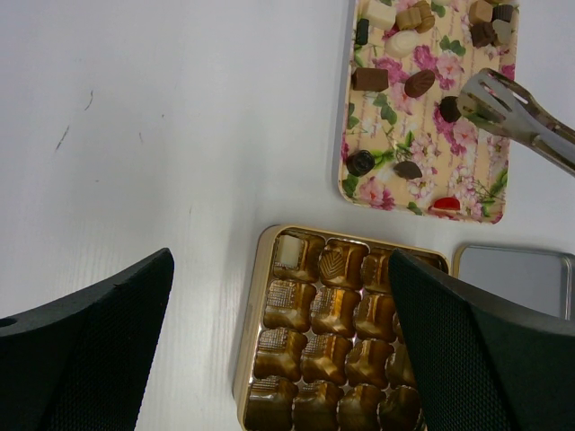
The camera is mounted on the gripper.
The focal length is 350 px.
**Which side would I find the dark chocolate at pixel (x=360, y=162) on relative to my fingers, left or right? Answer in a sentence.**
That's right.

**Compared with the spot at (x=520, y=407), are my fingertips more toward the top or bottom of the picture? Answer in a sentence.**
The fingertips are nearer the top of the picture than the spot at (x=520, y=407).

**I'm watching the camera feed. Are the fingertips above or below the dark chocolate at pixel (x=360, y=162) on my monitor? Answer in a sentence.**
The fingertips appear below the dark chocolate at pixel (x=360, y=162) in the 2D image.

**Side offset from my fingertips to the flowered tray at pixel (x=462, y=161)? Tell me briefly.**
Best guess: 20.8 centimeters to the right.

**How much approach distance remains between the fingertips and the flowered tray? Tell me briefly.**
Estimated 22.8 centimeters.

